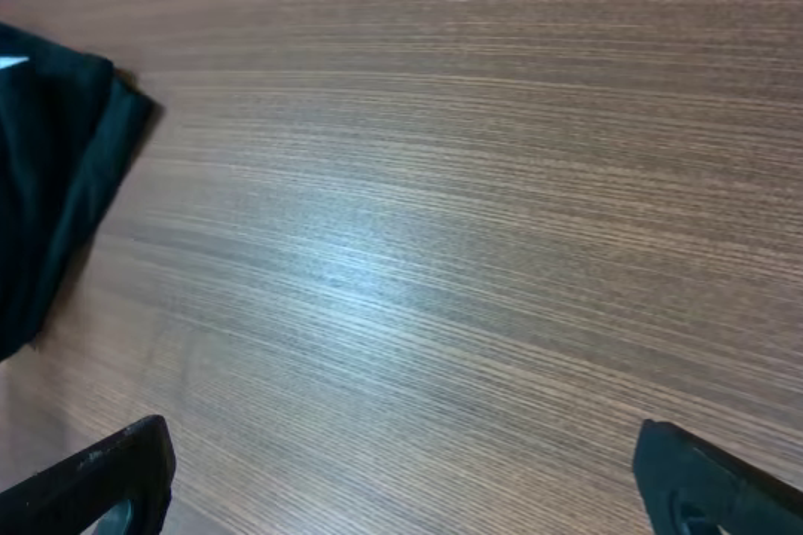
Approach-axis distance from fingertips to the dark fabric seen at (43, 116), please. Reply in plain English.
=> Close to 31.5 cm.
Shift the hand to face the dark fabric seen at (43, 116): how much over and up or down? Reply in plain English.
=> 29.4 cm left and 2.2 cm up, roughly.
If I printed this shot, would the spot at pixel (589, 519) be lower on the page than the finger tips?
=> Yes.
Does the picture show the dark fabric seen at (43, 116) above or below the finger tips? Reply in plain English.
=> The dark fabric seen at (43, 116) appears above the finger tips in the picture.
